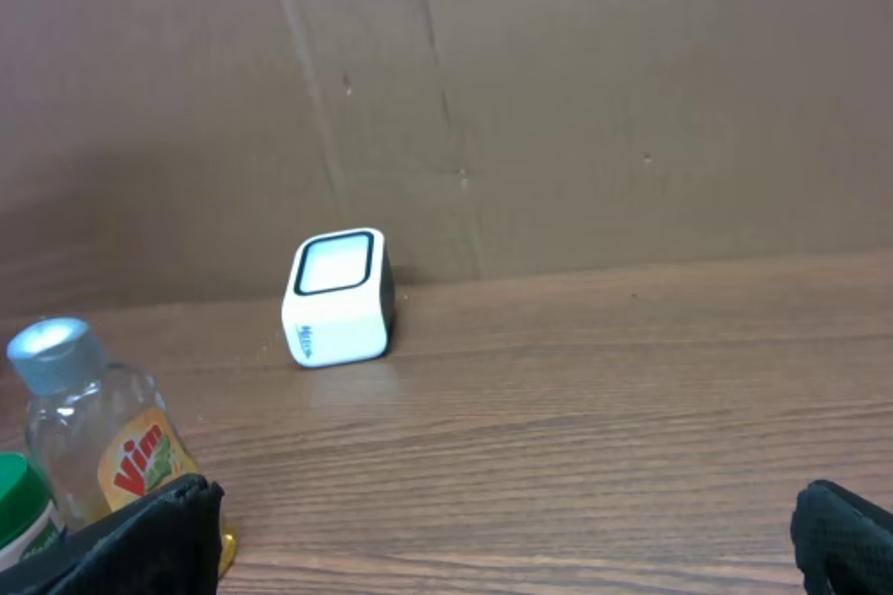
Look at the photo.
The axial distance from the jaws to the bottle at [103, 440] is 5.6 in.
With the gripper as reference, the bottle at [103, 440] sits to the left.
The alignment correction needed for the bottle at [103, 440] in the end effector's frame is 7.8 in to the left and 3.9 in down.
